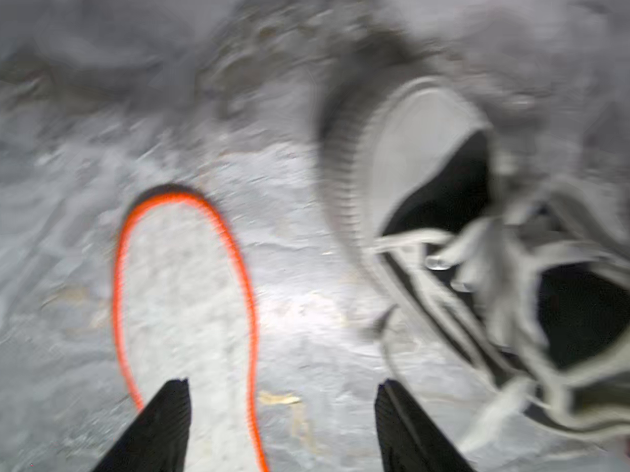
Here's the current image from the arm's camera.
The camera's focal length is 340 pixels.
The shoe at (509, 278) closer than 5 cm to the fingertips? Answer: No
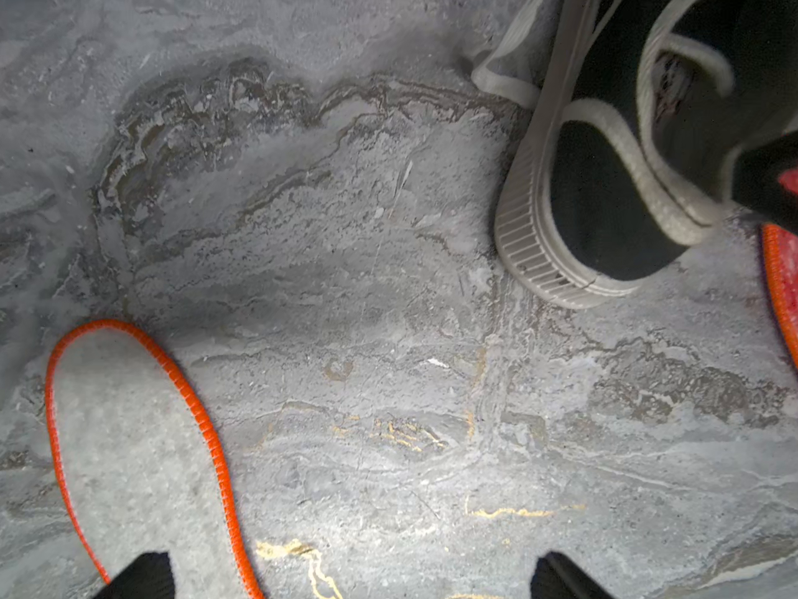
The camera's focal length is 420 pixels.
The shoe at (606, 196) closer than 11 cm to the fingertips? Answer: No
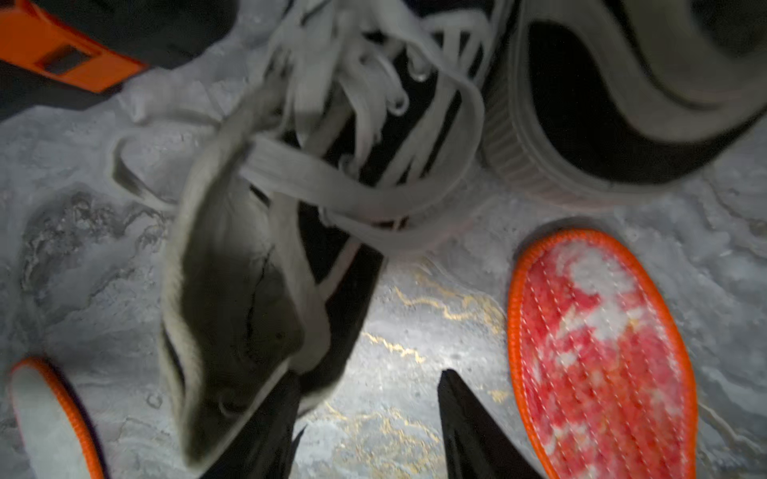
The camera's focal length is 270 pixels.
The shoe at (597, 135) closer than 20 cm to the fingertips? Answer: Yes
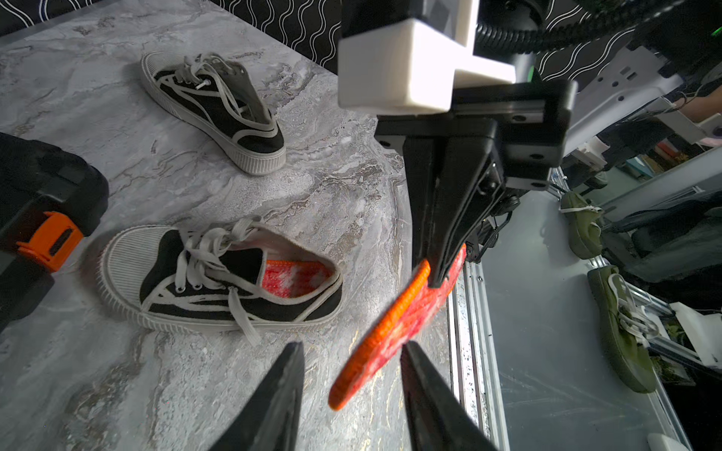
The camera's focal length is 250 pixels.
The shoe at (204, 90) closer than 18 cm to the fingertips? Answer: No
